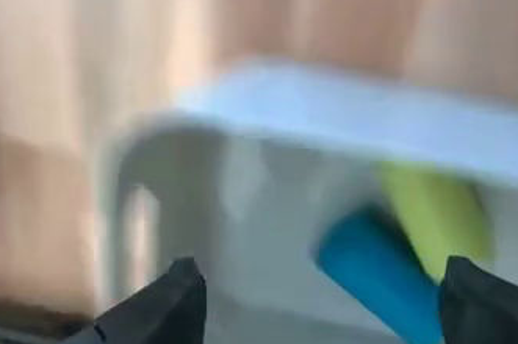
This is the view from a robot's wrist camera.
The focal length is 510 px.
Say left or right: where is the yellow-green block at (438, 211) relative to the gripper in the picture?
right
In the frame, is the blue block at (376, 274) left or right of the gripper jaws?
right
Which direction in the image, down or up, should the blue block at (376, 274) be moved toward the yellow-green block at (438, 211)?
up
